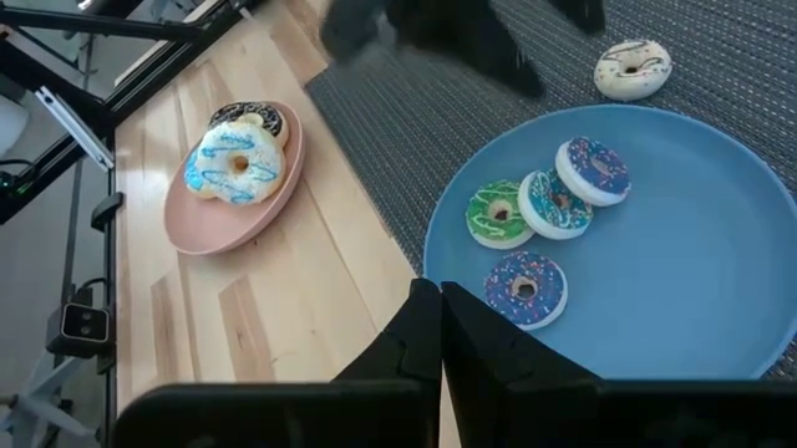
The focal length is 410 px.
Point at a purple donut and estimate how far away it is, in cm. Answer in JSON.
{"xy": [524, 281], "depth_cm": 24.8}
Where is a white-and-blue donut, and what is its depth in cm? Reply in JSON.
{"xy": [590, 167], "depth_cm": 24.6}
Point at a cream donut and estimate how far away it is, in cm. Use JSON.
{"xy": [635, 64], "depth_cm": 28.1}
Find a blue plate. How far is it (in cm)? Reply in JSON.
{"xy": [679, 265], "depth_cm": 22.8}
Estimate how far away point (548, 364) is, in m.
0.06
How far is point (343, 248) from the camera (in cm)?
35.1
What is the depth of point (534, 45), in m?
0.35
